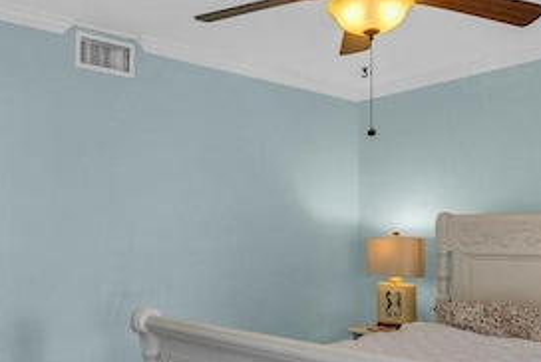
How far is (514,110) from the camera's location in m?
4.02

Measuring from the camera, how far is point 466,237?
13.1ft

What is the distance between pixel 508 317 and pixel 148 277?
2000 millimetres

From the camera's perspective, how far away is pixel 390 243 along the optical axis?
4.16m

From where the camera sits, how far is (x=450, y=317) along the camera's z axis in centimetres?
363

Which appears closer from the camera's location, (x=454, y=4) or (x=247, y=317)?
(x=454, y=4)

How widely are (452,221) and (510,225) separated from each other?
1.28ft

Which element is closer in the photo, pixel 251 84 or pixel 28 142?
pixel 28 142

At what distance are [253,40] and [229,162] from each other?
77cm

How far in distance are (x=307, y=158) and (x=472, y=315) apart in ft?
5.33

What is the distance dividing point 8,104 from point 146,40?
894mm

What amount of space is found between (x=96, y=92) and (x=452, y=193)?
2360mm

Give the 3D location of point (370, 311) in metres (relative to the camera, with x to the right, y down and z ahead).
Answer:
(0.76, 1.00, 4.80)

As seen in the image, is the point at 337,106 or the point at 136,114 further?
the point at 337,106

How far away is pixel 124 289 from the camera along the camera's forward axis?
3.50 meters

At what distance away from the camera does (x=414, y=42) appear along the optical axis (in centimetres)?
382

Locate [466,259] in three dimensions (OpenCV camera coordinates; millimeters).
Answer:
(1227, 504, 3996)

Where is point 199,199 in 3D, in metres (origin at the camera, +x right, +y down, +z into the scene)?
(-0.43, 0.13, 3.89)

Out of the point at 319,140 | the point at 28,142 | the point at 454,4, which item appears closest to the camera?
the point at 454,4

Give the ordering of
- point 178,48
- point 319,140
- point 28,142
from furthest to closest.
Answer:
1. point 319,140
2. point 178,48
3. point 28,142

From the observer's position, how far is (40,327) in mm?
3167

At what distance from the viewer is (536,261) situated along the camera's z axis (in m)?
3.67

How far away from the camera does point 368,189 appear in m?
4.82
